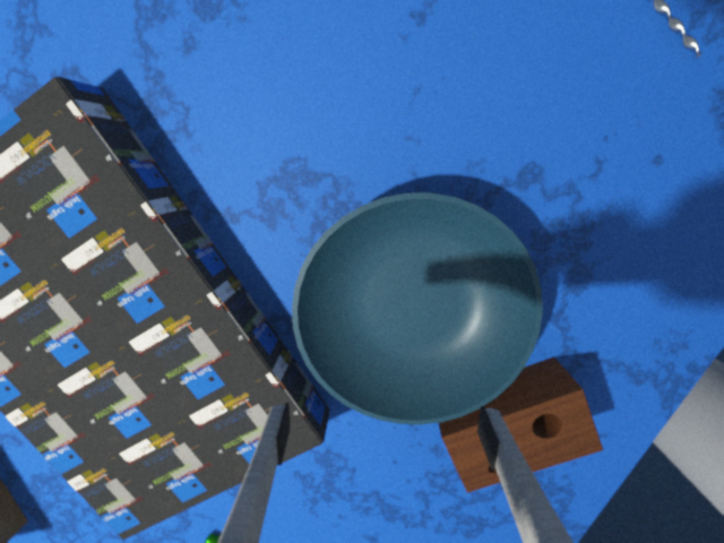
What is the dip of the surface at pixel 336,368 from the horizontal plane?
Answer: 52 degrees.
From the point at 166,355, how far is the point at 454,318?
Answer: 167 millimetres.
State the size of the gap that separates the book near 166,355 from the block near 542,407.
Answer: 68 millimetres.
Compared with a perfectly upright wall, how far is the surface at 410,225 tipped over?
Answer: 52 degrees.
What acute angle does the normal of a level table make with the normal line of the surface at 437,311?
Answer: 0 degrees.
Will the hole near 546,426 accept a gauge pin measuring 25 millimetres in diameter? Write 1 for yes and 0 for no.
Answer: 0
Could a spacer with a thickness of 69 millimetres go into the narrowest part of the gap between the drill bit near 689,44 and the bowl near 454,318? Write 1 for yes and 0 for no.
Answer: 1
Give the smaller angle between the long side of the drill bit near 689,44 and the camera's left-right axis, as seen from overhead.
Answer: 43 degrees.
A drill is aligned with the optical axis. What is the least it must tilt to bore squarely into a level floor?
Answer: 16 degrees.
